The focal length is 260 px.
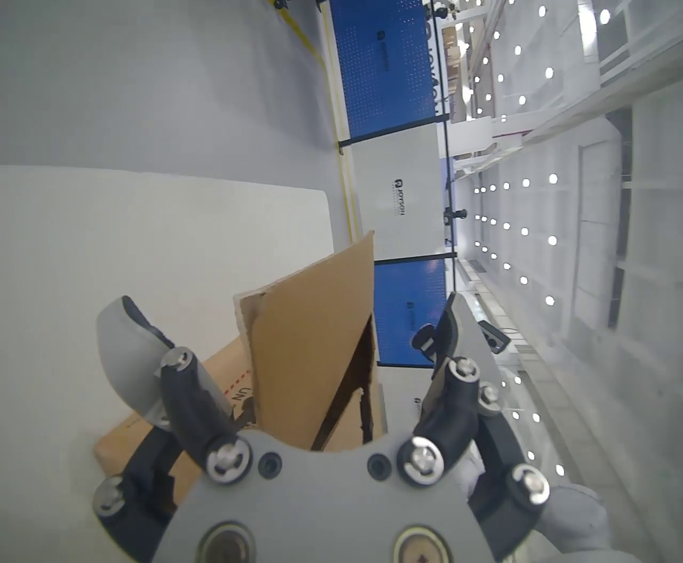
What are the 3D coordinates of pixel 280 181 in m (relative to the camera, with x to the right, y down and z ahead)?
(-0.301, -0.686, 1.659)

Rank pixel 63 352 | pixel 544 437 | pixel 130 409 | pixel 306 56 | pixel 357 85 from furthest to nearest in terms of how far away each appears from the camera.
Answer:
pixel 544 437 → pixel 357 85 → pixel 306 56 → pixel 130 409 → pixel 63 352

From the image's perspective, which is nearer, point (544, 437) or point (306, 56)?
point (306, 56)

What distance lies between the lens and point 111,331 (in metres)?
0.076

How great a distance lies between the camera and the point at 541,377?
16.579 feet

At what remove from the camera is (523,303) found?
19.828ft

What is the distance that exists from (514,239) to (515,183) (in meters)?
1.329

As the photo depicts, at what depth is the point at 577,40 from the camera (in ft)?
11.067

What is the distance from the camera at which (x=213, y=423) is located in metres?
0.066

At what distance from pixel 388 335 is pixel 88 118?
3.363 meters

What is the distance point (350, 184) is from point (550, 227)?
4828 millimetres

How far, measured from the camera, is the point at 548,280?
5.222m

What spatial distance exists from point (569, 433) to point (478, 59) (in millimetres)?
7599

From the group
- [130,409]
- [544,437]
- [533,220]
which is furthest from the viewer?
[533,220]

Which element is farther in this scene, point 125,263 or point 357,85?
point 357,85

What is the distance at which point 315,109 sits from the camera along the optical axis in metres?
2.283

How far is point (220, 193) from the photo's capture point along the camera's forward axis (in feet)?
1.049

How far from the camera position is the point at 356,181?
2.875 metres

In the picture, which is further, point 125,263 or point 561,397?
point 561,397

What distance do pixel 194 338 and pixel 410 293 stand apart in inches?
122.78

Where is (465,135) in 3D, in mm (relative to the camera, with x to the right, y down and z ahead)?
(2540, -2770, 4545)

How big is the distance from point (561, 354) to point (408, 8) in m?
6.318

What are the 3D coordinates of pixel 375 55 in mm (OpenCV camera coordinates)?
(485, -2295, 2424)
